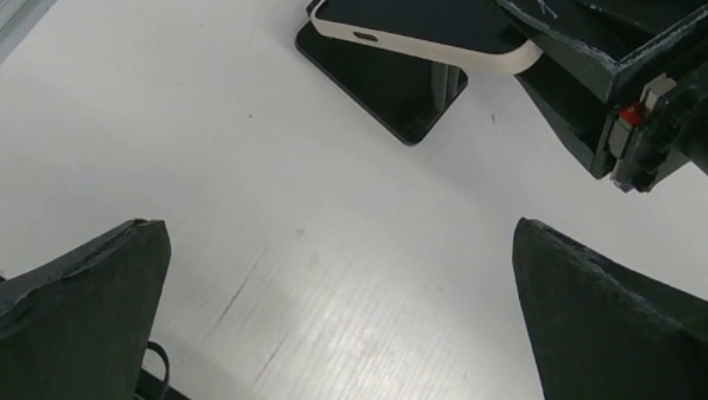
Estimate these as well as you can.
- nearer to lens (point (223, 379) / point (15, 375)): Point (15, 375).
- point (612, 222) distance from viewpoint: 45 centimetres.
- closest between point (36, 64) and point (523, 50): Point (523, 50).
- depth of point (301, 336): 40 centimetres.
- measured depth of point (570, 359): 11 centimetres.
